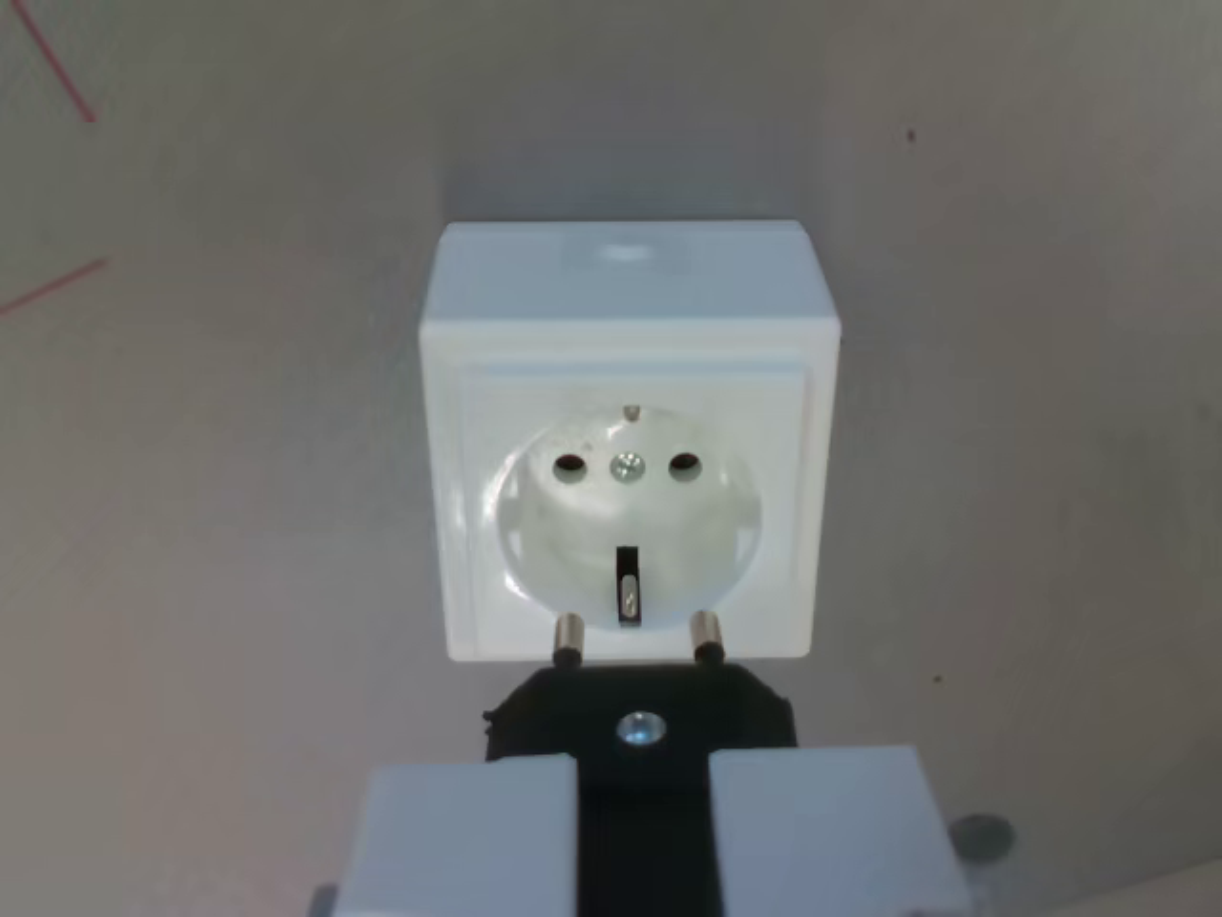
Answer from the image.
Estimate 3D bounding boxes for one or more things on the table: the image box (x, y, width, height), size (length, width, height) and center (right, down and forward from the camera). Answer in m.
1. white power socket: [420, 222, 420, 437]; [0.059, 0.058, 0.051]; [0.003, -0.006, 0.197] m

